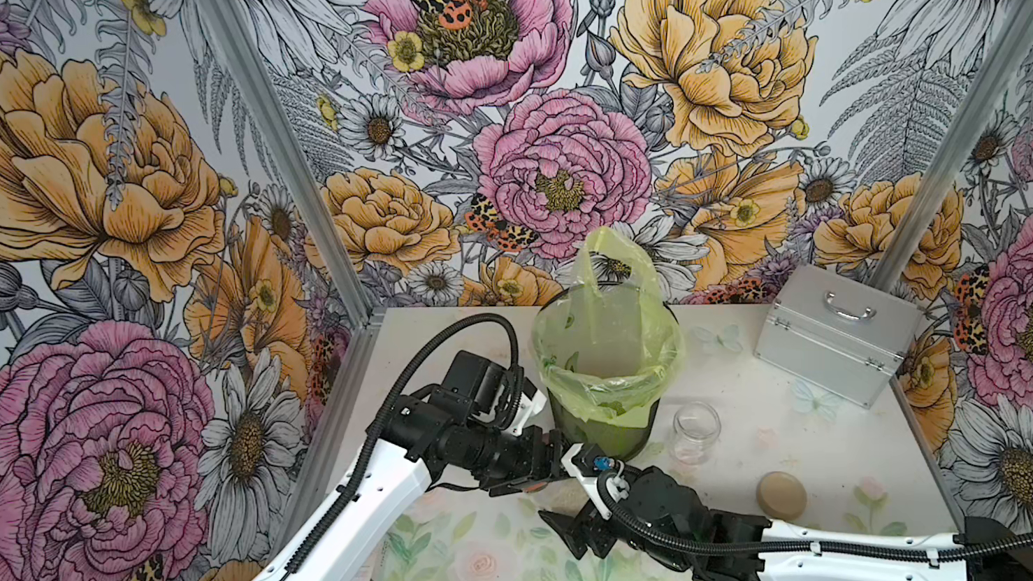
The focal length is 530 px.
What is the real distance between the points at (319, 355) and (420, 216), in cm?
35.5
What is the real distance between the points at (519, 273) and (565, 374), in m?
0.498
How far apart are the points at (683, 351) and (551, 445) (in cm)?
27.0
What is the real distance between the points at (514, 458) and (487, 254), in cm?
64.2
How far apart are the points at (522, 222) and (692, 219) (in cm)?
35.2
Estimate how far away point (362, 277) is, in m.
1.207
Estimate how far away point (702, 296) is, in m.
1.264
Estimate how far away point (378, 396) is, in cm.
108.6
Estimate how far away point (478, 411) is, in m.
0.617
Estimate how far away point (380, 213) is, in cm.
108.1
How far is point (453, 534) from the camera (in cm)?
90.1
